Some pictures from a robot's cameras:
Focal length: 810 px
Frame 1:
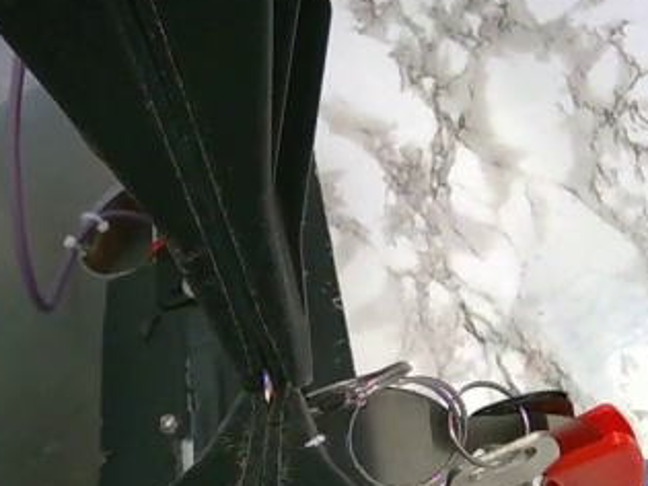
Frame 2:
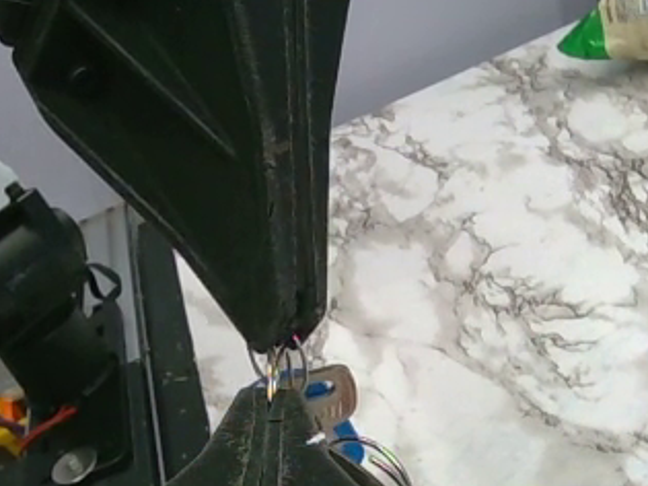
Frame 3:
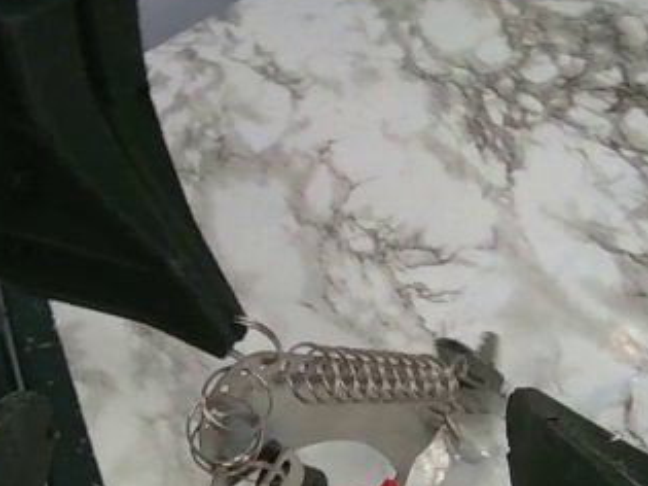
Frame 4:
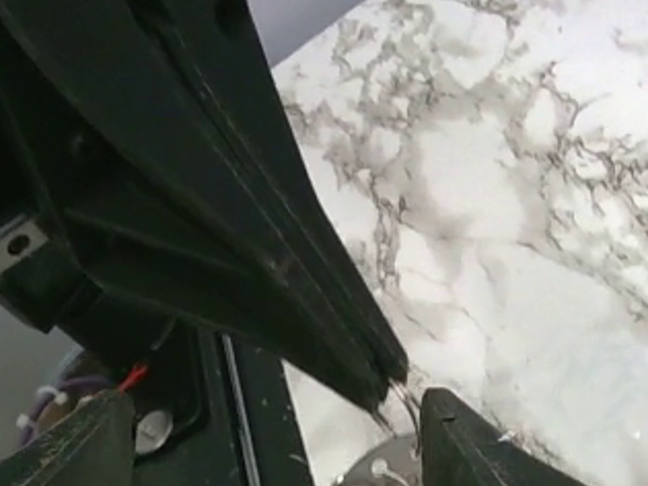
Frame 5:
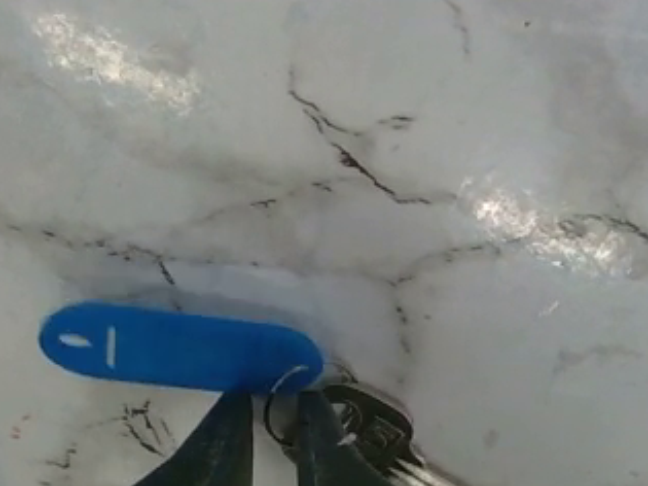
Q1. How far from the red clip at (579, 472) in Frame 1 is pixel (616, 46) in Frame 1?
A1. approximately 0.419 meters

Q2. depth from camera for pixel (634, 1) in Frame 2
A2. approximately 0.629 meters

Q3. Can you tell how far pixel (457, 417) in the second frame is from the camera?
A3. approximately 0.423 meters

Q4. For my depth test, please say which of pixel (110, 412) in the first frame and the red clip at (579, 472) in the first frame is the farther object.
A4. pixel (110, 412) in the first frame

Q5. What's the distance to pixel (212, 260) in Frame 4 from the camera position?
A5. approximately 0.164 meters

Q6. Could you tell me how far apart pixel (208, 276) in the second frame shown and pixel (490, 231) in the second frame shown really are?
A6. approximately 0.420 meters

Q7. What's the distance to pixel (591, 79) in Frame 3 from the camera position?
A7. approximately 0.526 meters

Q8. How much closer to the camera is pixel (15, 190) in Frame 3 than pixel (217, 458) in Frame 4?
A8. 0.197 meters

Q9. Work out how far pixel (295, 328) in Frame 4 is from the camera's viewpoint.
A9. approximately 0.164 meters

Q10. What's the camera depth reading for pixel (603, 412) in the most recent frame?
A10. approximately 0.149 meters

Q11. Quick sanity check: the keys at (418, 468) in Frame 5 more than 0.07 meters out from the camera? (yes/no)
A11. yes

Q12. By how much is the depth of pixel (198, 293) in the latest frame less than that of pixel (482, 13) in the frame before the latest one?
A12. 0.435 meters

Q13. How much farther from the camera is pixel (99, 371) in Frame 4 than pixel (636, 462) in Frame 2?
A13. 0.173 meters

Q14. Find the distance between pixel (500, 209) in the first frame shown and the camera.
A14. approximately 0.478 meters

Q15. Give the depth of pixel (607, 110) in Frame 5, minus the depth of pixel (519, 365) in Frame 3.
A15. -0.270 meters

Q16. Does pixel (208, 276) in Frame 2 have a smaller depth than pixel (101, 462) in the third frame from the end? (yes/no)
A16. yes

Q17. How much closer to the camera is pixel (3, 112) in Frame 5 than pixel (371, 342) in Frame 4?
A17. 0.030 meters

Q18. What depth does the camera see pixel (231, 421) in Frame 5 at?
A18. approximately 0.122 meters

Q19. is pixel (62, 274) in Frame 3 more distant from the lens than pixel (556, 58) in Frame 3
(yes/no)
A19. no

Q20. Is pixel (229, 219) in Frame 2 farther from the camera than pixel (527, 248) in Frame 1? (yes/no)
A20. no

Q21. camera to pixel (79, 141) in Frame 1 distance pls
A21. approximately 0.701 meters

